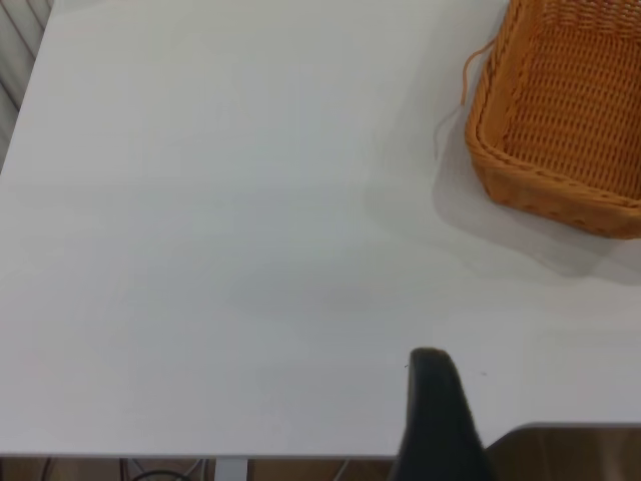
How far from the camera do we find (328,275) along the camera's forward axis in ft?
1.69

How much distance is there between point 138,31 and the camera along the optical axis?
0.64 m

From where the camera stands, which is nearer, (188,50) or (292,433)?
(292,433)

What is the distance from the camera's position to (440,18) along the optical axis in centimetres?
65.6

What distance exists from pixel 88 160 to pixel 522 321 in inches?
16.04

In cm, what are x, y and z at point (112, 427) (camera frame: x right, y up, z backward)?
(-15.8, -13.2, -45.6)

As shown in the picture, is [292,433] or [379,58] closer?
[292,433]

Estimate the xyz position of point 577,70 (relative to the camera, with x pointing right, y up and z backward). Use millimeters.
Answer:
(243, 173, -603)

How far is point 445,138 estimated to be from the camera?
58.3 centimetres

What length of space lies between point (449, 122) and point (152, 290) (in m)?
0.32

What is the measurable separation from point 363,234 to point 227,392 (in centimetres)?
17.5

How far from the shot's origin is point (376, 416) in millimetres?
460

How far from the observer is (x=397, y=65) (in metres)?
0.63

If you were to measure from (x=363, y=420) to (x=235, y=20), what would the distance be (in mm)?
435

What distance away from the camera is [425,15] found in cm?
65.8

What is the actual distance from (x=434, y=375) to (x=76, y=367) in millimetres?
430

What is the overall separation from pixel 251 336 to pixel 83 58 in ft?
1.14

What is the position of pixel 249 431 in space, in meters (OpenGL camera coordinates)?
(-0.057, -0.136, -0.455)

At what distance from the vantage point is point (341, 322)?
49.6 cm

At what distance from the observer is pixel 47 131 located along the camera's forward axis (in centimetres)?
58.3
